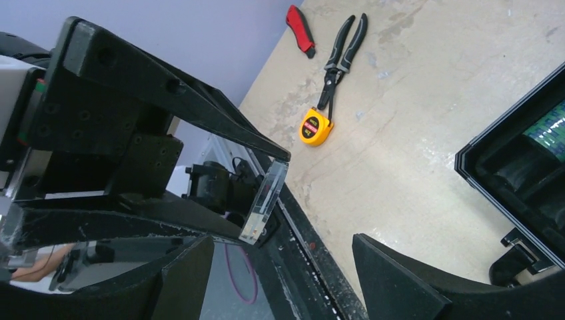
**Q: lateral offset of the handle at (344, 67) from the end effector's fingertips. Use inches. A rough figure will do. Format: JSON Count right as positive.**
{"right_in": 4}

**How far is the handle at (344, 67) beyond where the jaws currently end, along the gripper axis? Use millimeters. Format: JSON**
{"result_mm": 392}

